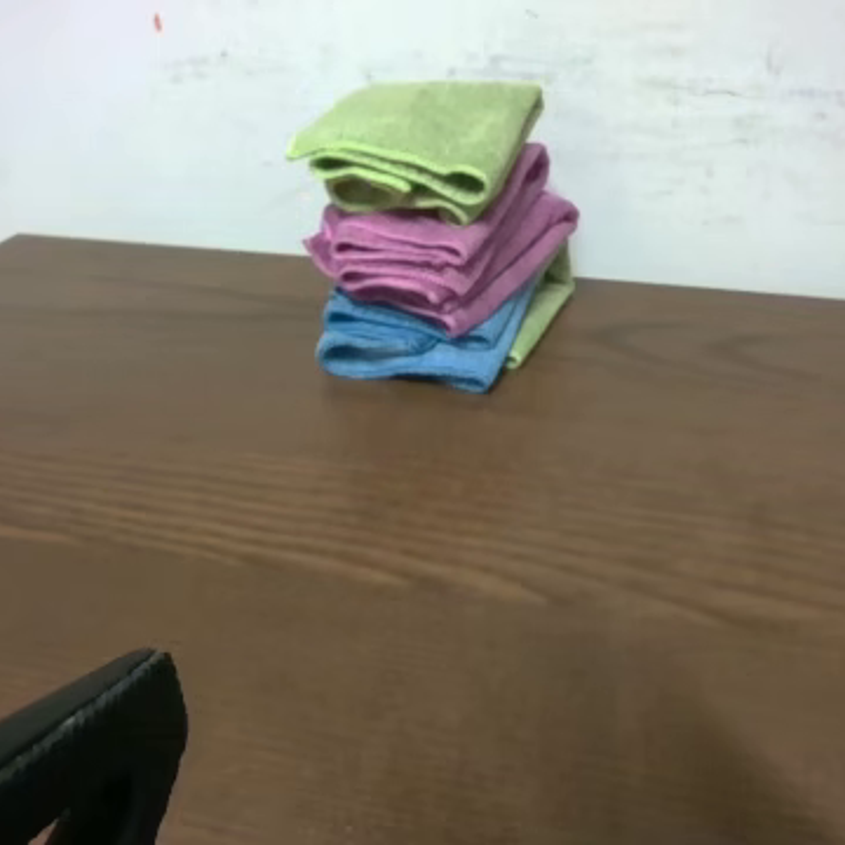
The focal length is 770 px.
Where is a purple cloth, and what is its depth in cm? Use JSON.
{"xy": [409, 261], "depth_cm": 43.6}
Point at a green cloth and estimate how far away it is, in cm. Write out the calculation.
Position in the image: (414, 144)
Edge pixels: (287, 153), (517, 153)
Size in pixels = 517 − 287 = 230 px
True size ≈ 12.8 cm
Distance = focal length × true size ÷ size in pixels = 770 × 12.8 ÷ 230 = 42.9 cm
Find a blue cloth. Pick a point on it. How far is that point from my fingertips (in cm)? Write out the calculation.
Where the fingertips would meet: pixel (518, 693), depth ≈ 9.5 cm
Blue cloth: pixel (376, 343), depth ≈ 46.1 cm
Ahead = object depth − fingertip depth = 46.1 − 9.5 = 36.6 cm
Right of the fingertips ≈ -8.9 cm
Down from the fingertips ≈ -8.2 cm
Distance = √(ahead² + right² + down²) = √(36.6² + (-8.9)² + (-8.2)²) = 38.5 cm
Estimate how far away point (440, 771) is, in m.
0.262
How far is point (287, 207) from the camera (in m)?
0.656
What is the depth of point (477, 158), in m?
0.415
